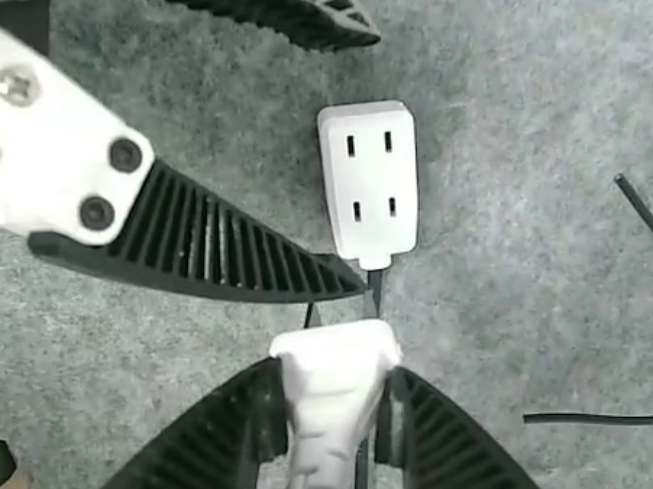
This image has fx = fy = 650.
Measure the white plug near (x=327, y=400) to the point at (x=274, y=485), straight line. No need to be exact. Write numbers in words.
=> Seventeen centimetres.
I want to know how far the point at (x=437, y=172) is from the point at (x=183, y=387). No need to be exact. Write numbers in words.
=> Twelve centimetres.
So is the point at (x=322, y=236) further from the camera than 40 centimetres, would you say? Reply YES or NO.
=> NO.
what depth is the point at (x=274, y=485) at
No need to be exact. Write numbers in words.
=> Twenty-seven centimetres.
Determine whether the white plug near (x=327, y=400) or the point at (x=403, y=229) is closer to the camera.
=> The white plug near (x=327, y=400).
Distance of the point at (x=183, y=387) from the lens? No need to be exact. Write numbers in words.
=> Twenty-five centimetres.
distance camera the point at (x=458, y=107)
No need to be exact. Write numbers in words.
=> Twenty-two centimetres.
